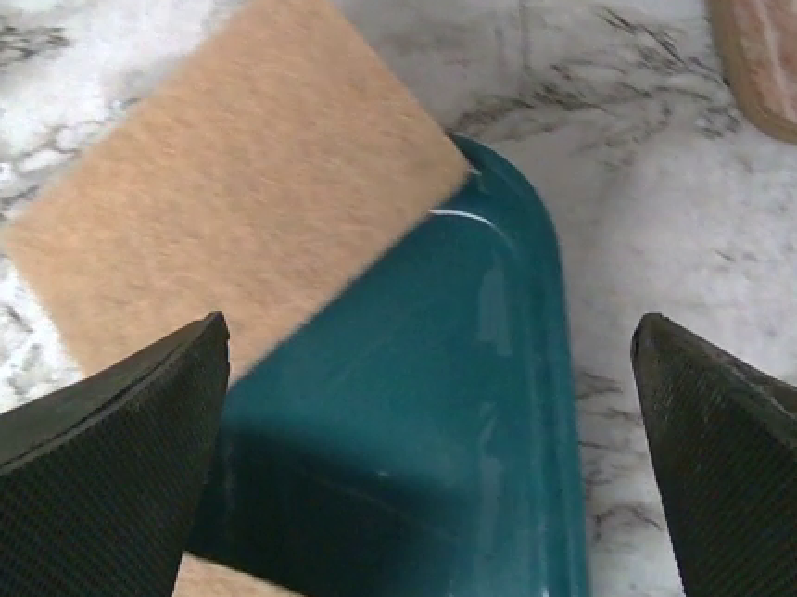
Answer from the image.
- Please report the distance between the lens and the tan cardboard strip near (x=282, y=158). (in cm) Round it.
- 24 cm
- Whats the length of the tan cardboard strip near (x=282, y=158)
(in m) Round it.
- 0.15 m
